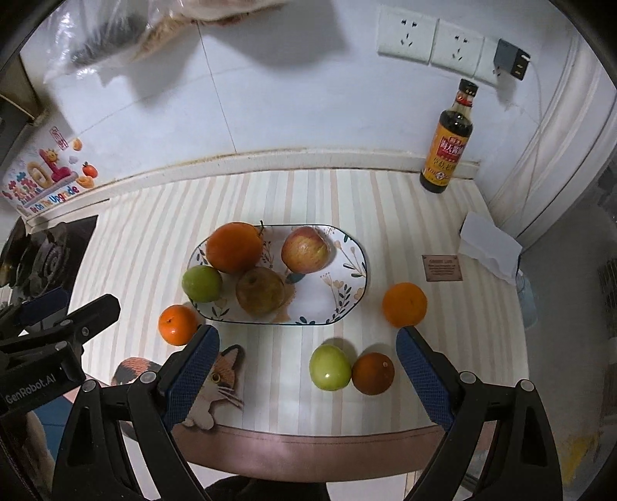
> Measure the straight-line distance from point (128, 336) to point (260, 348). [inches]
10.2 inches
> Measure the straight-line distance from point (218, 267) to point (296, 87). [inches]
12.4 inches
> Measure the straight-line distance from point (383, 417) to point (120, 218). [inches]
27.0 inches
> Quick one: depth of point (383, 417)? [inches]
10.4 inches
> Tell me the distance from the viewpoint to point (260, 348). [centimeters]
32.0 centimeters
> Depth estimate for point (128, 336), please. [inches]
13.0 inches
